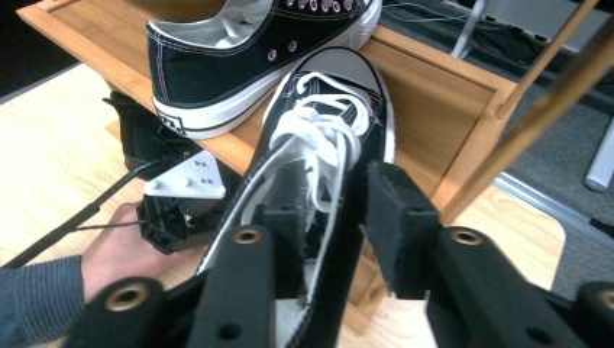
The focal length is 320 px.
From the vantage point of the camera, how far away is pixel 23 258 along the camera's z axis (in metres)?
0.297

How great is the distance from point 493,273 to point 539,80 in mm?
1991

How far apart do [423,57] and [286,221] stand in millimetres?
293

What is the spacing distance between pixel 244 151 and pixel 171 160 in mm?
108

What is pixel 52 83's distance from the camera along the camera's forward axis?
1.788ft

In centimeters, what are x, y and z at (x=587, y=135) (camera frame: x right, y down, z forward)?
(124.2, -16.7, 138.3)

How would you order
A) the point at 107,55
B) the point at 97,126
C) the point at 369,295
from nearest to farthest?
the point at 107,55
the point at 369,295
the point at 97,126

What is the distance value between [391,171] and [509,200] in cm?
43.0

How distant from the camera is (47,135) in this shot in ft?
1.571

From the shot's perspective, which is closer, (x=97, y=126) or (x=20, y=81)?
(x=97, y=126)

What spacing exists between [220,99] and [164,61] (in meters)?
0.042

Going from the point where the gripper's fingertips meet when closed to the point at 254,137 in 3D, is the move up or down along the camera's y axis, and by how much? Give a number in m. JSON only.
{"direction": "up", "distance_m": 0.035}

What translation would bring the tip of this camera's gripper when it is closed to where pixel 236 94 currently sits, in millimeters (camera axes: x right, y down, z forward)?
(-58, -62, 112)

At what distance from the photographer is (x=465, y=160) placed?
236 mm

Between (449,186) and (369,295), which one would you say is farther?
(369,295)

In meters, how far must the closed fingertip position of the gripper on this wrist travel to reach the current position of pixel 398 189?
0.031

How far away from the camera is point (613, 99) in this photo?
152.7cm

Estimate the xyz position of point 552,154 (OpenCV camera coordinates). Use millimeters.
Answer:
(1035, -80, 1314)

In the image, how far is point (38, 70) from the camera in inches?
48.65

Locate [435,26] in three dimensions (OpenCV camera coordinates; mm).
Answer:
(720, -820, 1751)

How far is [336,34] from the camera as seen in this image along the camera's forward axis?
0.901 feet

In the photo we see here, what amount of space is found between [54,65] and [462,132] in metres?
1.574

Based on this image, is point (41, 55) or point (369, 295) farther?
point (41, 55)

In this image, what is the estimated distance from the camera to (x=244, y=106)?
0.771 ft

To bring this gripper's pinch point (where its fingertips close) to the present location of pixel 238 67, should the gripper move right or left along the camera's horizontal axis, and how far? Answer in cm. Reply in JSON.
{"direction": "left", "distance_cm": 5.5}

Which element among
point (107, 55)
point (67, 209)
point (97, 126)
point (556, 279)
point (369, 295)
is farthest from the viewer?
point (556, 279)

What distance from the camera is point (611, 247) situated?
1077 millimetres
